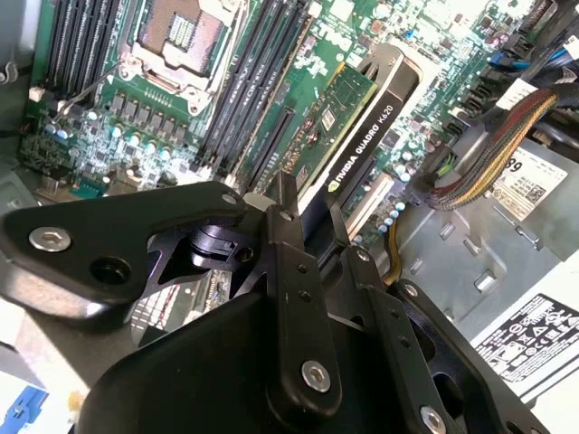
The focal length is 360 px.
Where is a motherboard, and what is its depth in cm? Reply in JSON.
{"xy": [157, 94], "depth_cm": 27.9}
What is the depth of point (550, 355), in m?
0.22
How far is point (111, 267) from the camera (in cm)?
6.9
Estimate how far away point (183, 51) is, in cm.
26.2
